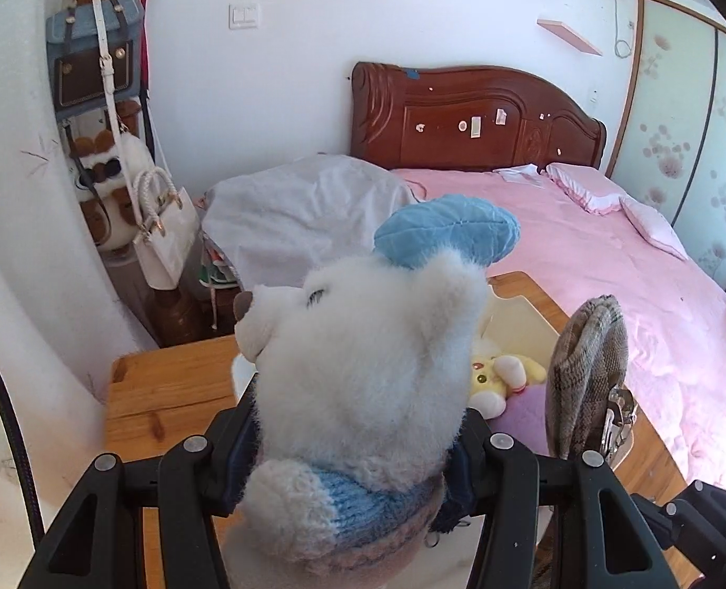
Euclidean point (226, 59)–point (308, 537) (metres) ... 1.03
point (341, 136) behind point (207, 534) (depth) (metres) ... 0.97
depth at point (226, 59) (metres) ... 0.68
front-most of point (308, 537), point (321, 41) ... point (308, 537)
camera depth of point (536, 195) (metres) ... 1.13
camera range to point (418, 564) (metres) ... 0.20
